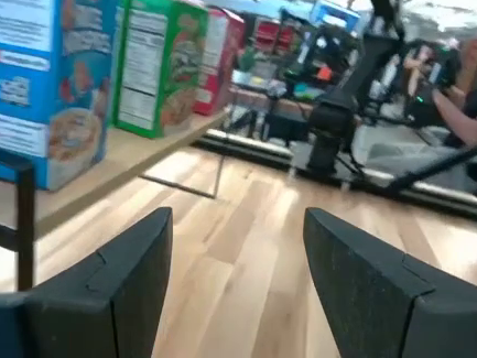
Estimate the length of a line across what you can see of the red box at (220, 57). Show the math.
Physical size ≈ 12.1 cm
Endpoints: (211, 113), (228, 11)
Apparent size = √((228 - 211)² + (113 - 11)²) = 103 px
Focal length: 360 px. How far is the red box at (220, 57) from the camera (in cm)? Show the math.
Depth = focal length · physical size / apparent size = 360 · 12.1 / 103 = 42.3 cm
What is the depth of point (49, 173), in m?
0.19
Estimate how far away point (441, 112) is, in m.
1.89
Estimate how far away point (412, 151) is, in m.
2.23
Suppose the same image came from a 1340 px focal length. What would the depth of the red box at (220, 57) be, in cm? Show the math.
Depth = focal length · physical size / apparent size = 1340 · 12.1 / 103 = 157.4 cm
